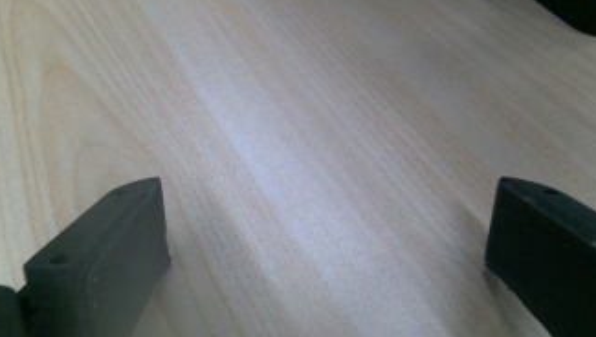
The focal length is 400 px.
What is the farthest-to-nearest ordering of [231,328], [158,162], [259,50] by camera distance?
[259,50], [158,162], [231,328]

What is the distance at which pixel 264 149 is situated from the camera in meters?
0.12

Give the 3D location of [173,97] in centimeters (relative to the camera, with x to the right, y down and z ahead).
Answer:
(-4.0, -2.3, 12.8)

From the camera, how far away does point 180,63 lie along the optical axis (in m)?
0.14

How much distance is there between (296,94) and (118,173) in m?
0.06

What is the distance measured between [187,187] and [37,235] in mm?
41

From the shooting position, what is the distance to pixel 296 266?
3.96 inches

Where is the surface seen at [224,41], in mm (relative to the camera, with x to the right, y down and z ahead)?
(-26, -45, 140)

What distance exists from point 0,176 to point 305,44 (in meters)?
0.10

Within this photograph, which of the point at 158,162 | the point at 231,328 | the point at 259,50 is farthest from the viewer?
the point at 259,50

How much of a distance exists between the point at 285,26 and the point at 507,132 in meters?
0.08

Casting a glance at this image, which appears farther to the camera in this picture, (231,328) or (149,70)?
(149,70)

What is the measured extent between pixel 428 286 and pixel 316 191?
0.123ft

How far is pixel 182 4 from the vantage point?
5.91 inches

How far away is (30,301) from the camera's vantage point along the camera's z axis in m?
0.06

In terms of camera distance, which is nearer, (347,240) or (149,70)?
(347,240)

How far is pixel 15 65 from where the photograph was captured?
0.442ft

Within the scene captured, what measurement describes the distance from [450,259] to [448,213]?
0.01m

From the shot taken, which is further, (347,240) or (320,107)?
(320,107)

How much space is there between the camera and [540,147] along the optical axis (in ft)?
0.39

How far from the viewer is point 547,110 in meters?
0.12

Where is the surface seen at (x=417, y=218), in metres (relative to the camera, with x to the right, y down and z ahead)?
(0.032, 0.013, 0.107)

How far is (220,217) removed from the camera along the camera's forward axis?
4.23 inches
